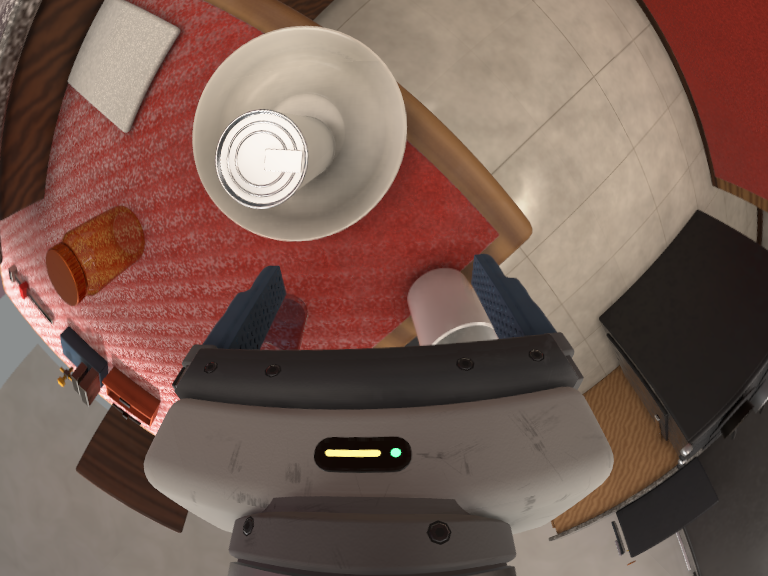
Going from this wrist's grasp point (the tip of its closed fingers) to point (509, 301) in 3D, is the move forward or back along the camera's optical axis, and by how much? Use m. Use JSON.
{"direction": "back", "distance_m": 0.048}

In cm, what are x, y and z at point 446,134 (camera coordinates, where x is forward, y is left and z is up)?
(25.5, -6.2, 15.2)

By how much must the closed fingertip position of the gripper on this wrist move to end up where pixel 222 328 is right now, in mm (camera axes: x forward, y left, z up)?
(-56, 64, -25)

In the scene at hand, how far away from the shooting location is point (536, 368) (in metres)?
0.066

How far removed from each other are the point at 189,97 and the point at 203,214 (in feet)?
0.452

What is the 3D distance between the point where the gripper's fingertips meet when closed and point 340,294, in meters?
0.182

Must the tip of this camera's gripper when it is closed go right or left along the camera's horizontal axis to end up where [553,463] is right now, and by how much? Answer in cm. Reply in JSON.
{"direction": "right", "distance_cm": 3.7}

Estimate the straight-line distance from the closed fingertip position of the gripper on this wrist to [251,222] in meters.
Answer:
0.148

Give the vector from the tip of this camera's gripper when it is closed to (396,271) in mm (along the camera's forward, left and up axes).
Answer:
(161, -18, 11)

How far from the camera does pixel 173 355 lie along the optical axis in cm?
40.1

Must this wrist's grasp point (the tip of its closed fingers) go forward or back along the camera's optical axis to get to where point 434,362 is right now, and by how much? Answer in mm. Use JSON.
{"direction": "back", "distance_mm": 92}

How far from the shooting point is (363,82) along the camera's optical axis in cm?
20.5

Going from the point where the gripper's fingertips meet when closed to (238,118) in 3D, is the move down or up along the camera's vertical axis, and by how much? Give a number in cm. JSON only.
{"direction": "up", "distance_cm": 9.4}

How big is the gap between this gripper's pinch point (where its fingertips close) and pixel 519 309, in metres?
0.083

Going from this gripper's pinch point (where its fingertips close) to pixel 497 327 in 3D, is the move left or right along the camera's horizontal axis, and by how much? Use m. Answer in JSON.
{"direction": "right", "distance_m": 0.056}

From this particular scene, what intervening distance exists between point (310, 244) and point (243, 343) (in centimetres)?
20.9

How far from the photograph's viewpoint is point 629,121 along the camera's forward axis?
2.573 feet

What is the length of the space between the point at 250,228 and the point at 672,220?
74.98 inches

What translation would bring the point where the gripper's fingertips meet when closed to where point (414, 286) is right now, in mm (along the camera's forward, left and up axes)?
(152, -38, -6)

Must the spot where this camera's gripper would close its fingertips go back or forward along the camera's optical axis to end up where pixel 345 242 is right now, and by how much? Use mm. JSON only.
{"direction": "forward", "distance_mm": 142}
